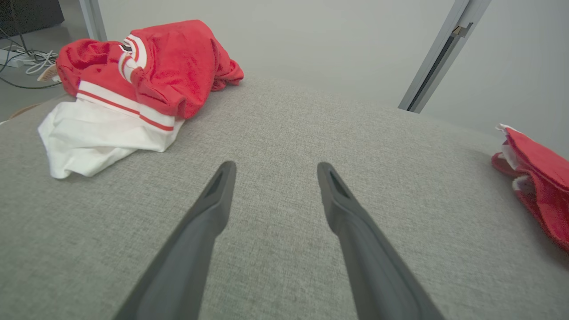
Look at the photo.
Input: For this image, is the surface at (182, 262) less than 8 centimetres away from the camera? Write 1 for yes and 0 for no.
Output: 1
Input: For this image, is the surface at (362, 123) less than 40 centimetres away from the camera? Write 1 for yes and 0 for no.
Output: 1
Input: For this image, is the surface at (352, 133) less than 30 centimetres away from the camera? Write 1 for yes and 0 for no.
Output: 1
